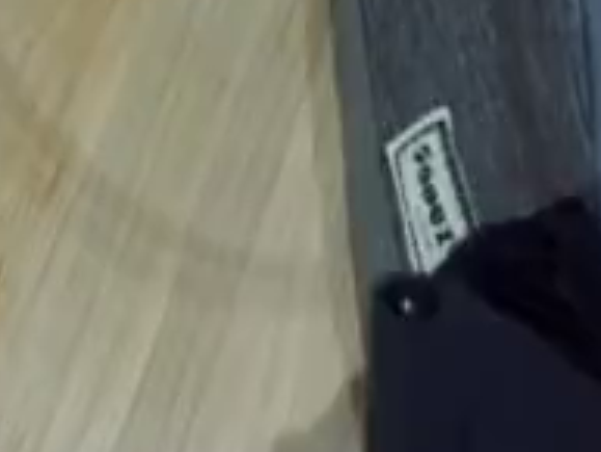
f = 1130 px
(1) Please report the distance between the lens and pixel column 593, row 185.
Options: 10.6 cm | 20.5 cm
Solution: 20.5 cm
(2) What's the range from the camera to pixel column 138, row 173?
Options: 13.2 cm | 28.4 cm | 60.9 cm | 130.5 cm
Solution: 28.4 cm
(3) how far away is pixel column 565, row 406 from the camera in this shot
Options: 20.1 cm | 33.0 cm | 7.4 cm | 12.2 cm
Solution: 12.2 cm
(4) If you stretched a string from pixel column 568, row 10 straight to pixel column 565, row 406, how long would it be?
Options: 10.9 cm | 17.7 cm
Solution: 10.9 cm
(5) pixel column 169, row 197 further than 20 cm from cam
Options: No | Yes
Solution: Yes
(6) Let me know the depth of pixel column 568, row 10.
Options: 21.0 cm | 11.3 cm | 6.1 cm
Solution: 21.0 cm
